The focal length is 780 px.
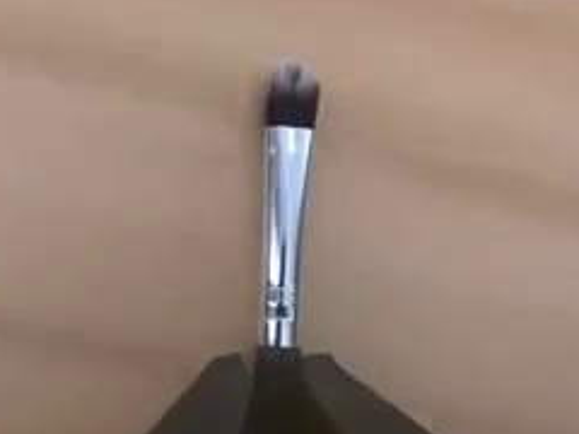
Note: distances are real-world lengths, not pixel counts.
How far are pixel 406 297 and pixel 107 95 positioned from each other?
0.165 ft

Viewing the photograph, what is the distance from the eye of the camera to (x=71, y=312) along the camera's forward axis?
105 millimetres

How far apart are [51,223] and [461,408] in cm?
6.3

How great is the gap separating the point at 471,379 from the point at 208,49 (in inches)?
2.32

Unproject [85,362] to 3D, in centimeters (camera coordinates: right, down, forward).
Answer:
(-2.8, 2.0, 10.5)

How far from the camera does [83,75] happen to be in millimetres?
108

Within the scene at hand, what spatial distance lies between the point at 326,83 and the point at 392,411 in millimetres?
47

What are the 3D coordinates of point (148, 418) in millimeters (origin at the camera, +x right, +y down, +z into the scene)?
(-20, 28, 105)

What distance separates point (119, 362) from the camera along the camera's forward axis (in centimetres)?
10.5

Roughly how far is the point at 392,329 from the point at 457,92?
3.4 centimetres

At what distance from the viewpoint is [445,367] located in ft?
0.36

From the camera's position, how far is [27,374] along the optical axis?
10.3 centimetres

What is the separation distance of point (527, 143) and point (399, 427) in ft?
0.17

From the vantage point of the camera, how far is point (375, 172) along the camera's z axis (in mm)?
112

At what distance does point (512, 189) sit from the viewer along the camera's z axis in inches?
4.51

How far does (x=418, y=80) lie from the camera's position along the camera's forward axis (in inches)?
4.49

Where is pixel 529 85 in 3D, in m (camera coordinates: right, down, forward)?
(0.033, -0.018, 0.116)

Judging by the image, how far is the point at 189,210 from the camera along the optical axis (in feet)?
0.35
